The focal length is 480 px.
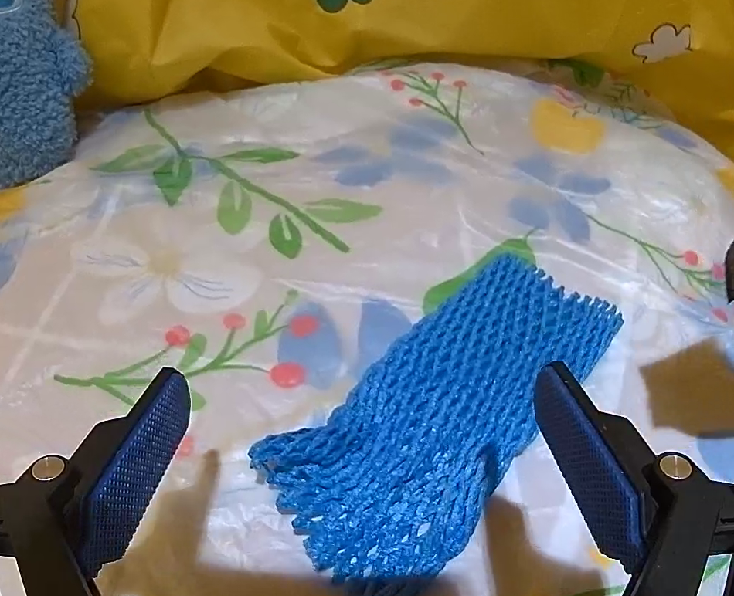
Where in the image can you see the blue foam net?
(445, 428)

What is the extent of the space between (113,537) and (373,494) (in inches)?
3.58

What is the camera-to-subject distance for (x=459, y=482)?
5.93 inches

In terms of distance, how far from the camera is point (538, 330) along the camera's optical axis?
19.4 centimetres

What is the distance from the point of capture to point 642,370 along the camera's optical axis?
193 mm

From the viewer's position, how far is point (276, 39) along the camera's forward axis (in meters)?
0.34

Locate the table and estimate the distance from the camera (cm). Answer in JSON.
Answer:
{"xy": [181, 312], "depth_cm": 20.5}

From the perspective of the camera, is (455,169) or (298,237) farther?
(455,169)

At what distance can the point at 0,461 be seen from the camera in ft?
0.45

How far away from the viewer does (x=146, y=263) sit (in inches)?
8.90

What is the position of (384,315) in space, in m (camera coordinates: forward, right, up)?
(0.213, 0.008, -0.008)

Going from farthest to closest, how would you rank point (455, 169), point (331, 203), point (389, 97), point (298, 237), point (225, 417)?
point (389, 97) → point (455, 169) → point (331, 203) → point (298, 237) → point (225, 417)

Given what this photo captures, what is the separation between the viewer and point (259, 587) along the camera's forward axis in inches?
4.90

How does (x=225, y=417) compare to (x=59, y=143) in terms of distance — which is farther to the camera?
(x=59, y=143)

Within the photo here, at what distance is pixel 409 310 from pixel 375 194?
96mm

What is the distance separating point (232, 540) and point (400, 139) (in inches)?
10.81

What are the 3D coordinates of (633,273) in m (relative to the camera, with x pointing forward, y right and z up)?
(0.240, 0.154, 0.011)

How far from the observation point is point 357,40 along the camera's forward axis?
1.209 feet

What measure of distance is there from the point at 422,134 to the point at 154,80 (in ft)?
0.69
